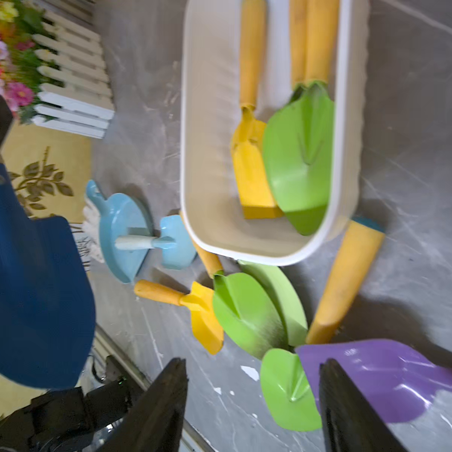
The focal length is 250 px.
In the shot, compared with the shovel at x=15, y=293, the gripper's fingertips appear lower.
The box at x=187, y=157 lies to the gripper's left.
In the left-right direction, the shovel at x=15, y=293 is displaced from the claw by 12.5 centimetres left.
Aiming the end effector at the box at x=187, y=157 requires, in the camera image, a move up.
